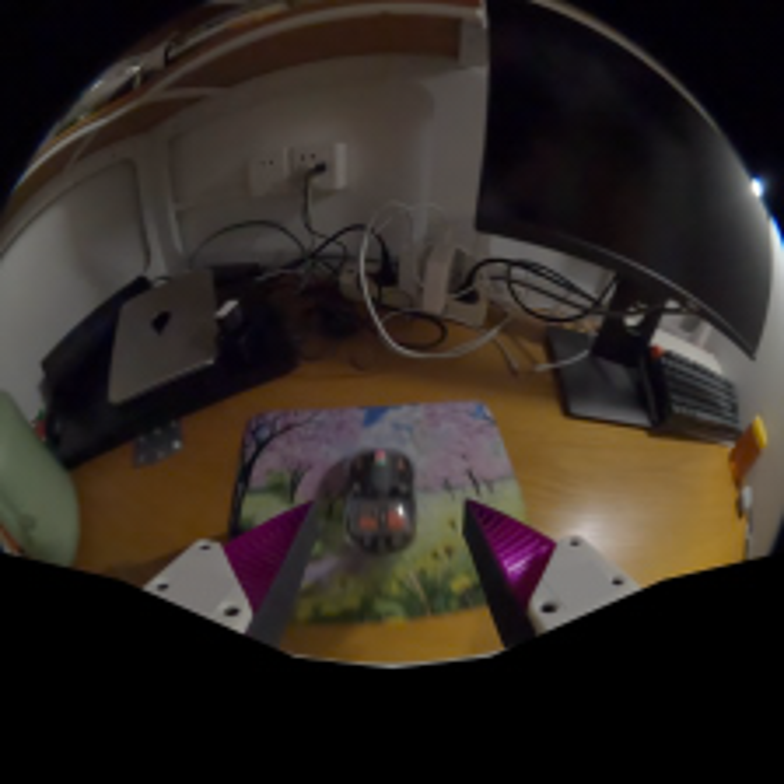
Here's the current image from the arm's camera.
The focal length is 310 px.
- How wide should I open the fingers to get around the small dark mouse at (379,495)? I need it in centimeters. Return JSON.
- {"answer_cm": 4.6}
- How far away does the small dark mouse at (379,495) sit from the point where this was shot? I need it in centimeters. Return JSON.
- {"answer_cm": 21.6}
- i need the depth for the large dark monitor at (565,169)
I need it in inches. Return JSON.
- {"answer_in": 6.8}
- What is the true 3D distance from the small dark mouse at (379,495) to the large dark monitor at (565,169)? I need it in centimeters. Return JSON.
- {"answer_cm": 31.0}
